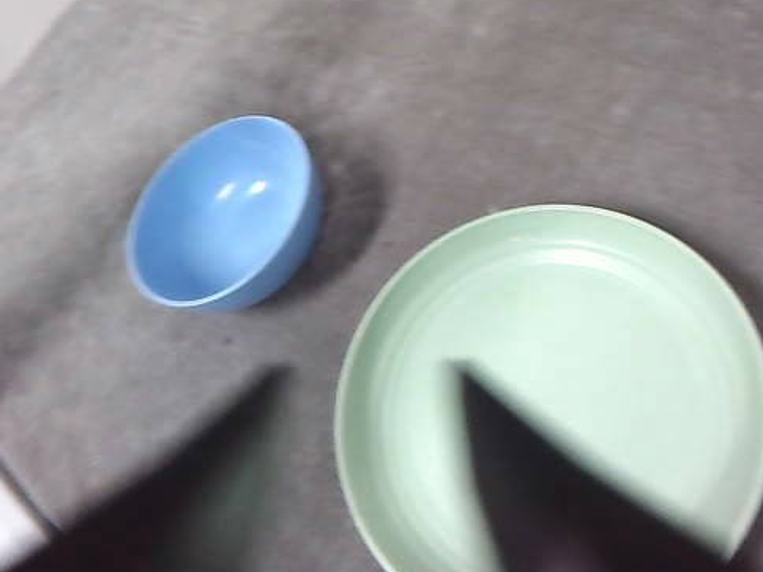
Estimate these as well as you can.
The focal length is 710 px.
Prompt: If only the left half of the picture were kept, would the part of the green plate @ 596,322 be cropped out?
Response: Yes.

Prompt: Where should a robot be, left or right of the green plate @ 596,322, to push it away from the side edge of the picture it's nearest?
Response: Right.

